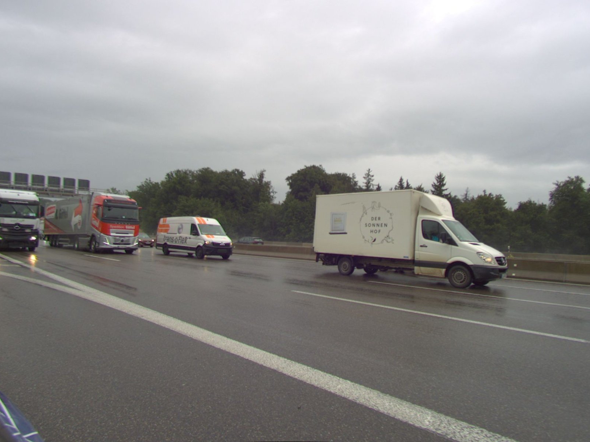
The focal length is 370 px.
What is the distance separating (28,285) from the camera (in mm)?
9443

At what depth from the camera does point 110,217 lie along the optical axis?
2539 cm

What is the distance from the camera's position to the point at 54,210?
104 ft

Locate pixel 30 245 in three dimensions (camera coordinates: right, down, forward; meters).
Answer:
(-17.36, 1.56, 24.05)

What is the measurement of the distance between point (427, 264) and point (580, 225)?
281 ft

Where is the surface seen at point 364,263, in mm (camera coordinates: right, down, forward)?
(2664, 1591, 14068)

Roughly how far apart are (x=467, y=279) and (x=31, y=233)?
25659 mm

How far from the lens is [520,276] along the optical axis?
15834 millimetres

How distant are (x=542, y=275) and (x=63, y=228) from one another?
3171 centimetres

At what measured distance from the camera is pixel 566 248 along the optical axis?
264 feet

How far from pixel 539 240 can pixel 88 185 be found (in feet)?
283

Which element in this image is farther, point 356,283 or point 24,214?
point 24,214

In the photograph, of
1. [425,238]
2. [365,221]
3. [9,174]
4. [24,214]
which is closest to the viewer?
[425,238]

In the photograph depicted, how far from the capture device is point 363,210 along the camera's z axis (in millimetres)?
13605

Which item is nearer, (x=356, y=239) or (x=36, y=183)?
(x=356, y=239)

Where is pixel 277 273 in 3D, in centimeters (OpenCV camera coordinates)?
(-64, 194, 1388)

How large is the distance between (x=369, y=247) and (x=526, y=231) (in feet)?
263

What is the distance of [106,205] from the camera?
23.4 meters

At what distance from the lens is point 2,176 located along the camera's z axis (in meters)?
48.9

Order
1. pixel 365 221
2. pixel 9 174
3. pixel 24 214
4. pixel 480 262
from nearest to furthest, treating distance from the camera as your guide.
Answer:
1. pixel 480 262
2. pixel 365 221
3. pixel 24 214
4. pixel 9 174

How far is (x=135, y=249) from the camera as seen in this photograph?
79.6ft

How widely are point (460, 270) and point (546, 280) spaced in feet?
22.1

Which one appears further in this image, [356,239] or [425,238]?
[356,239]
